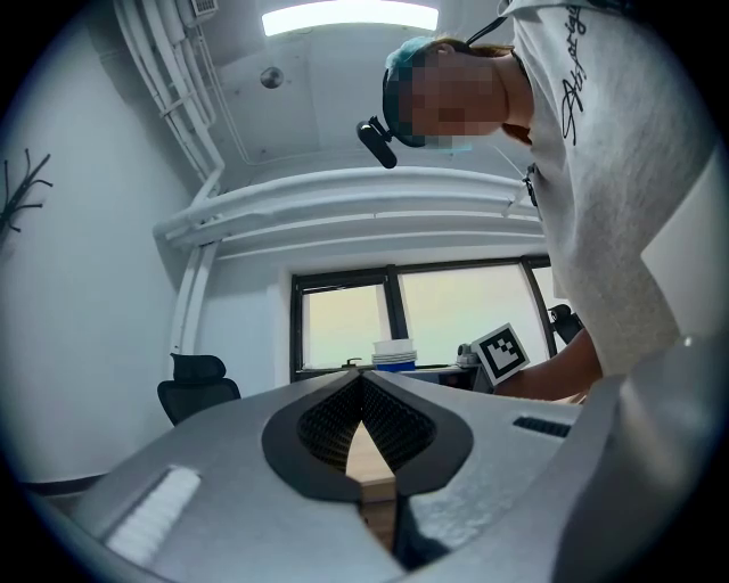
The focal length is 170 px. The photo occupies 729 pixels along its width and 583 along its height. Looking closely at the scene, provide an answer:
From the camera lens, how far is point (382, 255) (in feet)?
4.64

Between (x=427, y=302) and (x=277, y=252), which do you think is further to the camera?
(x=427, y=302)

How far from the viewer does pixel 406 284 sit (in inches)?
63.41

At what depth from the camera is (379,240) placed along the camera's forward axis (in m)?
1.39

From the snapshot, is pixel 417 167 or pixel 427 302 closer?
pixel 417 167

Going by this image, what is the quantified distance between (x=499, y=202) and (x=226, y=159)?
9.453 feet

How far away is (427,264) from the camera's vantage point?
5.327 feet

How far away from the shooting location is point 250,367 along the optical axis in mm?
1048

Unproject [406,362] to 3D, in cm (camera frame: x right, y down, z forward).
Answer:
(6.6, 11.2, 24.7)

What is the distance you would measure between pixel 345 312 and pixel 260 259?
0.89m

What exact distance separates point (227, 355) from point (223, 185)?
6.189 ft

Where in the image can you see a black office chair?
[196, 387]

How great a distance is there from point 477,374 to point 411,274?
4.989 feet

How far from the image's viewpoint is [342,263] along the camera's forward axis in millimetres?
1478

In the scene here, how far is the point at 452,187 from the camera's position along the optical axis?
3.539 feet

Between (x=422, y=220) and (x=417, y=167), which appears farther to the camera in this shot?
(x=422, y=220)

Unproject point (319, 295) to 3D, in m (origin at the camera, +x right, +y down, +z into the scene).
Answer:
(-0.400, 0.057, 1.584)

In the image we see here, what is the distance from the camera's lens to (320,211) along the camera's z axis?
1.13 meters
